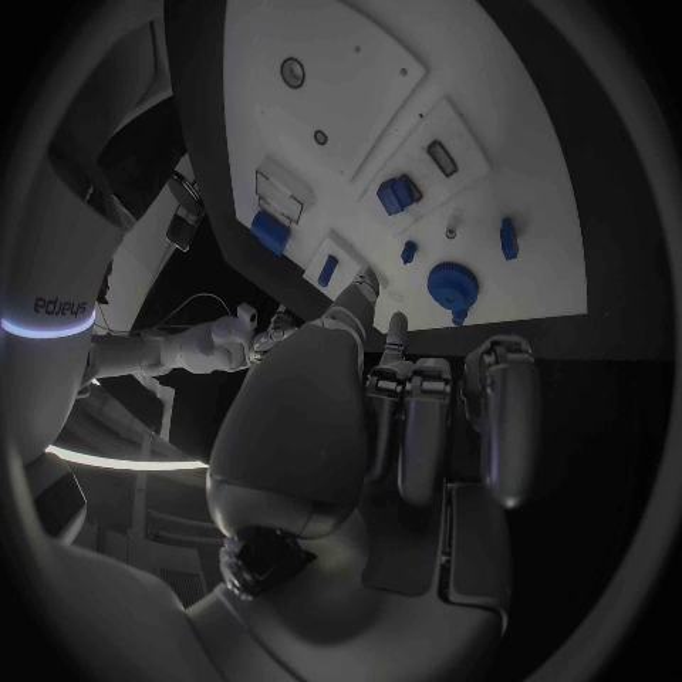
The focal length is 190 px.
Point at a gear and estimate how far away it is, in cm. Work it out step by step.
Pixel: (451, 289)
Endpoints: (436, 264), (470, 307)
Size in pixels = √((470 - 436)² + (307 - 264)²) = 55 px
Real size ≈ 5.7 cm
Depth = focal length · real size / size in pixels = 190 · 5.7 / 55 = 19.7 cm
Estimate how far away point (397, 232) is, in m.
0.181
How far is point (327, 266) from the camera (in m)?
0.258
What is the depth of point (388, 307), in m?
0.334
